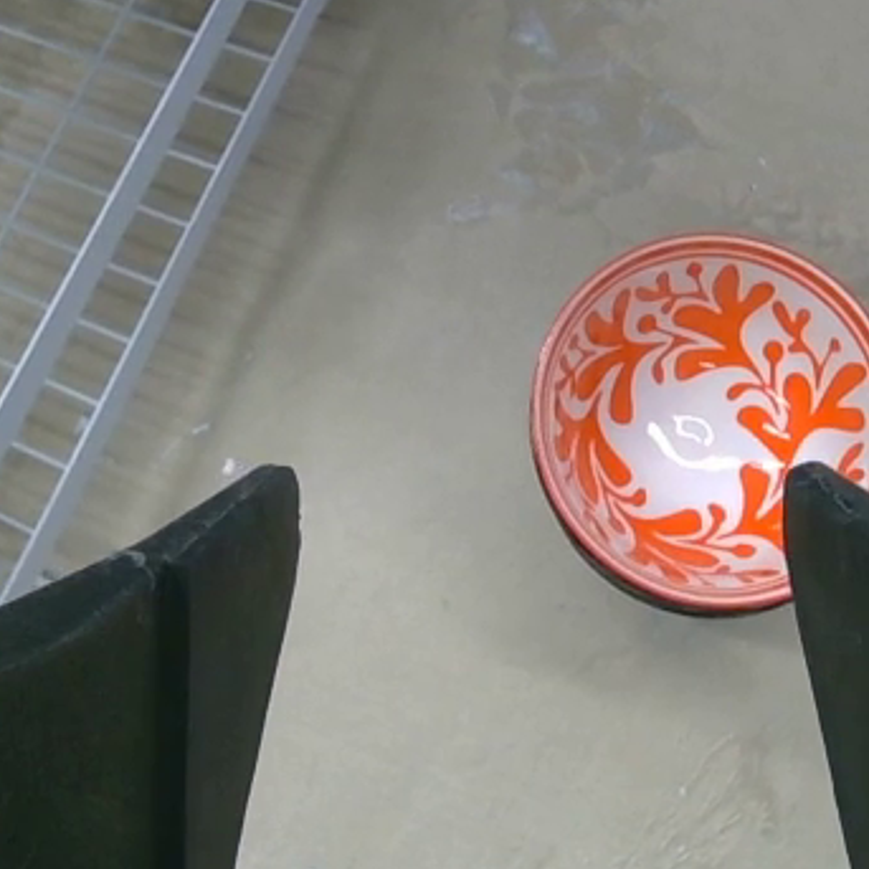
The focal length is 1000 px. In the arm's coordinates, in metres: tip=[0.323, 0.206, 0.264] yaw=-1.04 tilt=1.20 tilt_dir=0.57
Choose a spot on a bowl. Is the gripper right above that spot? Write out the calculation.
Bowl: pixel (713, 366)
Going straight down, the gripper lands at: (615, 611)
Offset right in the picture ~ 0.038 m
Offset up in the picture ~ 0.079 m
Picture right, in the arm's axes = (cos(yaw), sin(yaw)) = (cos(-1.04), sin(-1.04)) = (0.506, -0.862)
Picture up, in the arm's axes = (-sin(yaw), cos(yaw)) = (0.862, 0.506)
Move = offset right * picture right + offset up * picture up = 0.038 * (0.506, -0.862) + 0.079 * (0.862, 0.506) = (0.087, 0.007) m
New position = tip + move = (0.323, 0.206) + (0.087, 0.007) = (0.410, 0.213) m
Length of the move = sqrt(0.087**2 + 0.007**2) = 0.087 m
Lined up (within 0.02 m)? 0.087 >= 0.02, so no
